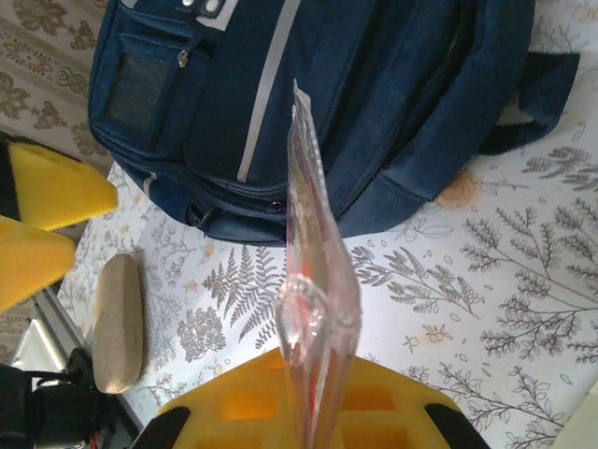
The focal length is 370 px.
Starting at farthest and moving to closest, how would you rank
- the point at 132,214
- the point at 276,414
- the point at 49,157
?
the point at 132,214 → the point at 49,157 → the point at 276,414

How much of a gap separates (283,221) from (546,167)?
178 millimetres

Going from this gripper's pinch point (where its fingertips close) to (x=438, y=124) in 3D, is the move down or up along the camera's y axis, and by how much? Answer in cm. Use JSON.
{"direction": "up", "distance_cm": 9.0}

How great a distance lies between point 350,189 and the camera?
0.765 ft

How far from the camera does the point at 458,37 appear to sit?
0.21 meters

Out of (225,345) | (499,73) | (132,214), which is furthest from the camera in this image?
(132,214)

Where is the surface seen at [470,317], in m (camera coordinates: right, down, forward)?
(0.103, 0.057, 0.221)

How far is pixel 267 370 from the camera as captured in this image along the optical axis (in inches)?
3.01

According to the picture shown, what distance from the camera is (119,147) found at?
0.41 metres

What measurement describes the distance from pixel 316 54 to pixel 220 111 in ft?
0.35

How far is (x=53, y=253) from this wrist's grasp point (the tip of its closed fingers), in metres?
0.12

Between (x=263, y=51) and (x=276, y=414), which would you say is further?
(x=263, y=51)

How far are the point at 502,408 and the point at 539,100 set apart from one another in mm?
174

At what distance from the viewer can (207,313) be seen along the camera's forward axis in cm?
36.2

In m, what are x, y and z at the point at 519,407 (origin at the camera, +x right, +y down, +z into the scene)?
(0.118, 0.099, 0.195)

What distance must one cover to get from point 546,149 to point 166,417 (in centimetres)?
24.8

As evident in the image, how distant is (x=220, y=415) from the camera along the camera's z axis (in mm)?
63

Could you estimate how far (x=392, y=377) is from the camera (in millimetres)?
72

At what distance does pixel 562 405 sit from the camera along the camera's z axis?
18.4cm

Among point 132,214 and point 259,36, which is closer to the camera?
point 259,36

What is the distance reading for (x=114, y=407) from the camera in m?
0.40

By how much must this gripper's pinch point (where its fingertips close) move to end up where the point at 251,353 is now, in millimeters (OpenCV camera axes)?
(-44, 76, 222)

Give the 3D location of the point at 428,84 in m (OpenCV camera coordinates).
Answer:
(0.072, -0.080, 0.207)

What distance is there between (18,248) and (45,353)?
548mm

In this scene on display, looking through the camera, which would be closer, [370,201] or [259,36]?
[370,201]

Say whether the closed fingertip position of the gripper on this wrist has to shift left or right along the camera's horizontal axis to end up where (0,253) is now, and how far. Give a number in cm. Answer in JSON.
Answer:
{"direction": "left", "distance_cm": 11.3}

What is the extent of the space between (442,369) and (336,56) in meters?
0.21
